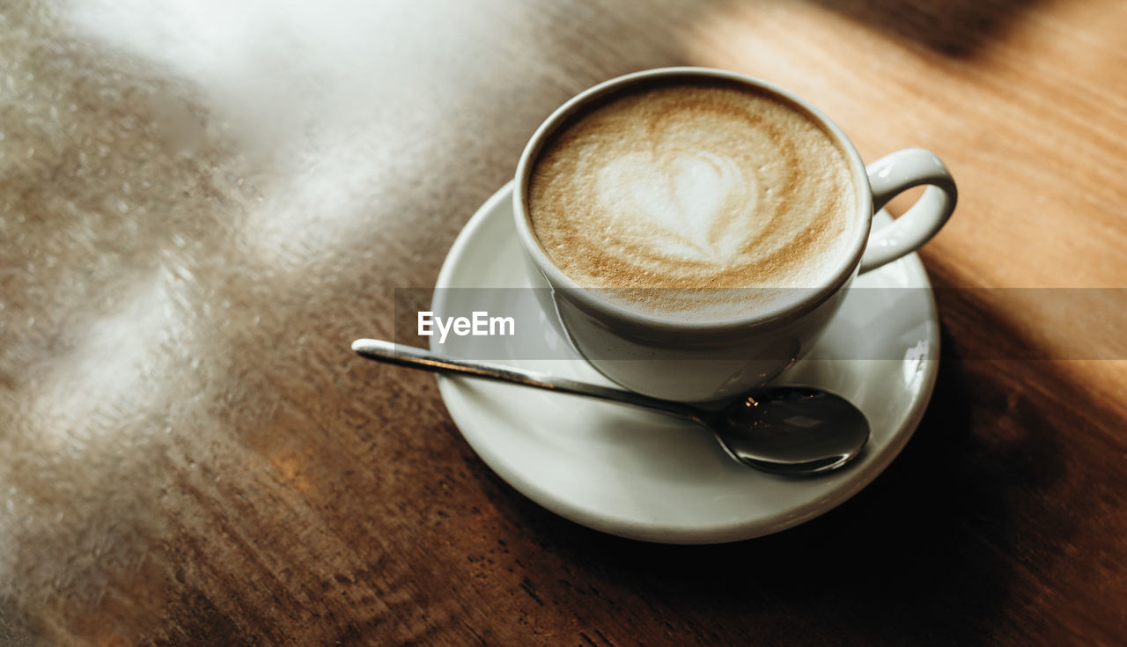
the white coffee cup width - 9 centimeters
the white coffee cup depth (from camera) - 21 centimeters
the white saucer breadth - 13 centimeters
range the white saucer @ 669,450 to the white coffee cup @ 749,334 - 5 centimeters
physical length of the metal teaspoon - 15 centimeters
